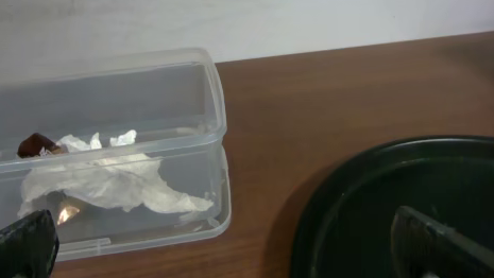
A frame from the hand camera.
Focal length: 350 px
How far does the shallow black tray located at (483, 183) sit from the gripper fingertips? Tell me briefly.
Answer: About 344mm from the shallow black tray.
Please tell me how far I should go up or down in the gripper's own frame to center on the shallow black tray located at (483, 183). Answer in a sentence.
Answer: You'd move 139mm down.
